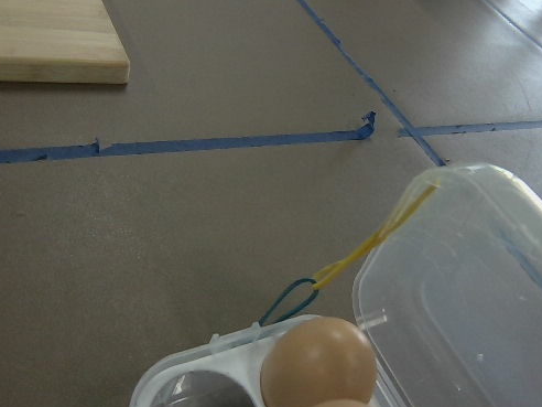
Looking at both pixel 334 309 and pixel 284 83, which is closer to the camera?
pixel 334 309

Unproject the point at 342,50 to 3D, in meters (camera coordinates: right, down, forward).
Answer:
(0.071, -0.153, 0.513)

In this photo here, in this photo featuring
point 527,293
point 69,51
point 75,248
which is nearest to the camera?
point 527,293

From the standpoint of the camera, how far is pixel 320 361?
18.8 centimetres

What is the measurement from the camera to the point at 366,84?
47.8 cm

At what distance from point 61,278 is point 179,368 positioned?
0.274ft

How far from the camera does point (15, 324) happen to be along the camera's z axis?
218 mm

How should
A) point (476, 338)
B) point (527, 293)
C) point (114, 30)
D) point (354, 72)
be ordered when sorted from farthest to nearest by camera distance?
point (354, 72) → point (114, 30) → point (476, 338) → point (527, 293)

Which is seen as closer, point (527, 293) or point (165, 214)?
point (527, 293)

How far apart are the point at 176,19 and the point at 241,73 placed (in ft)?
0.265

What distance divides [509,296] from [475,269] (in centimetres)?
1.4

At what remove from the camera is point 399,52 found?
0.556 meters

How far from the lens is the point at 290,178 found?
346mm

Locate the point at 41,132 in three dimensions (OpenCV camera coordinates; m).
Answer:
(-0.132, -0.040, 0.298)

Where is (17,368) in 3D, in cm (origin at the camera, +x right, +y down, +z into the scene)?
(-10.1, 6.6, 20.6)

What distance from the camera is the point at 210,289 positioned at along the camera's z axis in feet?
0.861

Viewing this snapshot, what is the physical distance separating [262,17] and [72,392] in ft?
1.304

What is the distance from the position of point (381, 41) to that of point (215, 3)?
189 mm

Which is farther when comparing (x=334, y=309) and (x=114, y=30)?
(x=114, y=30)

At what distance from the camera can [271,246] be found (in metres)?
0.297

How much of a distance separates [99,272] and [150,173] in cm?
7.7

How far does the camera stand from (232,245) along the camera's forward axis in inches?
11.31

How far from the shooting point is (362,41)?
0.543 m
